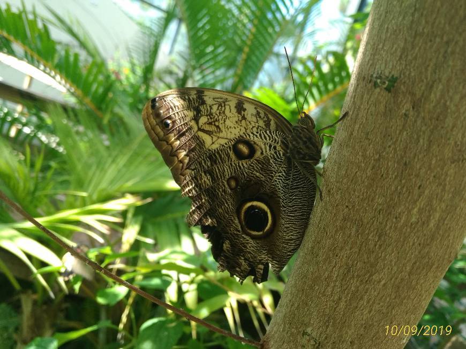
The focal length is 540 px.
The camera sees the owl butterfly at <239, 173> at a depth of 0.250 m.
The z-distance from the camera to the spot at pixel <394, 106> is 0.177 m.
Measured from the camera, the spot at pixel <451, 83> is 0.168 m away.
The owl butterfly at <239, 173> and the spot at pixel <328, 273> are 0.074 m apart.
The real-world distance between the spot at pixel <451, 83> and the spot at pixel <394, 106> is approximately 0.018 m.
